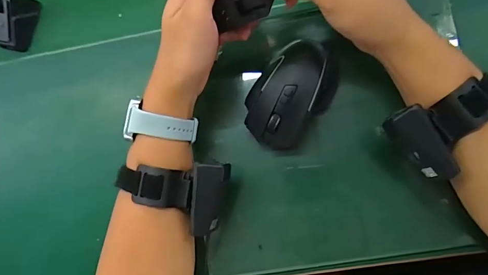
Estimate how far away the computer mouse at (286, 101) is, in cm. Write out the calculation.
Edge pixels: (325, 49), (256, 140)
Physical size ≈ 11.9 cm
Apparent size = sqrt((325 - 256)^2 + (140 - 49)^2) = 114 px
Focal length ≈ 340 px
Depth = focal length * physical size / apparent size = 340 * 11.9 / 114 = 35.5 cm
